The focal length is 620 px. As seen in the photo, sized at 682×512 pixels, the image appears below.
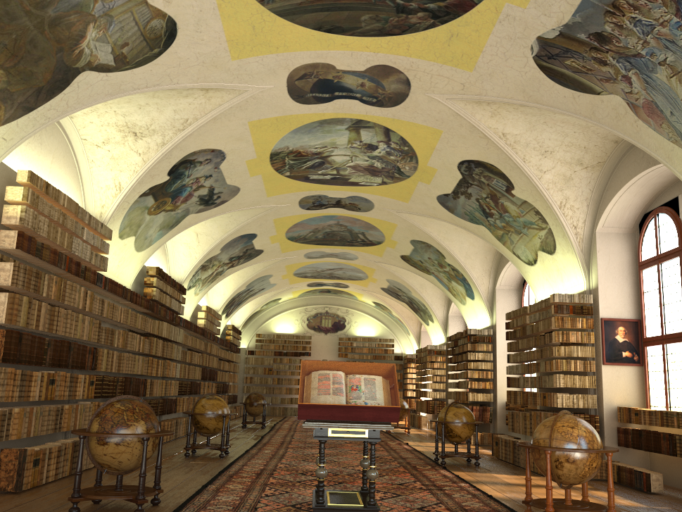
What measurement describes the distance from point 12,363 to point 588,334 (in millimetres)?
10994

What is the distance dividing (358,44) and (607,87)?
414 centimetres

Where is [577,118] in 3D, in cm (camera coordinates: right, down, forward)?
(408, -237, 1085)

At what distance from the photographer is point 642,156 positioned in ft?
39.2

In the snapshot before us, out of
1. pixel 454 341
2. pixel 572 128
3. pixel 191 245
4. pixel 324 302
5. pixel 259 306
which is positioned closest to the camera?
pixel 572 128

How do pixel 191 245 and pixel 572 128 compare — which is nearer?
pixel 572 128

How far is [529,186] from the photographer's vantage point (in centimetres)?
1389

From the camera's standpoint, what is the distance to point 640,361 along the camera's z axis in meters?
13.2

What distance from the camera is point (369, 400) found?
7609mm

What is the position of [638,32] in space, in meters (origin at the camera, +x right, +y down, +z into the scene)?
(4.00, -3.00, 8.49)

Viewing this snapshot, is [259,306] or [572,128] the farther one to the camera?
[259,306]

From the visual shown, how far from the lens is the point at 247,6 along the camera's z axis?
9.62 m

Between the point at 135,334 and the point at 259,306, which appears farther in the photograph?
the point at 259,306

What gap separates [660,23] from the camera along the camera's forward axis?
26.7ft

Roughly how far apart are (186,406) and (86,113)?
1265 centimetres

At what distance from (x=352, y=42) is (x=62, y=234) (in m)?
6.07

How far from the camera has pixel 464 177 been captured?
50.5 feet

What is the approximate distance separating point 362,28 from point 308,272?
21648 millimetres

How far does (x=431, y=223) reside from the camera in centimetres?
2021

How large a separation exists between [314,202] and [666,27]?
12.9 meters

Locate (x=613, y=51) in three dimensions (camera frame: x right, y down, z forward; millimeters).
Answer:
(3909, -2927, 9047)

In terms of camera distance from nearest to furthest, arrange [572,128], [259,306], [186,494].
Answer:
[186,494], [572,128], [259,306]

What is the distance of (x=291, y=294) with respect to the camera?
122 feet
